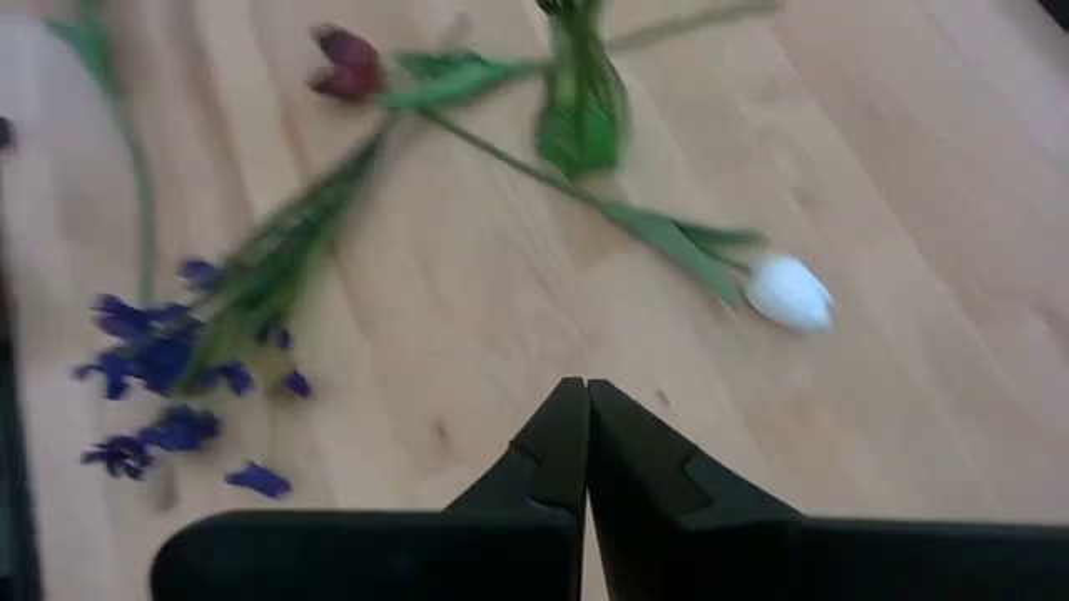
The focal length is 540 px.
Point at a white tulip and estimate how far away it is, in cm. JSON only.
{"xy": [787, 287], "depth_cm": 29.2}
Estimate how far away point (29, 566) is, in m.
0.325
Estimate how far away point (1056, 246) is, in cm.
30.7
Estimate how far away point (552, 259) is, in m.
0.340
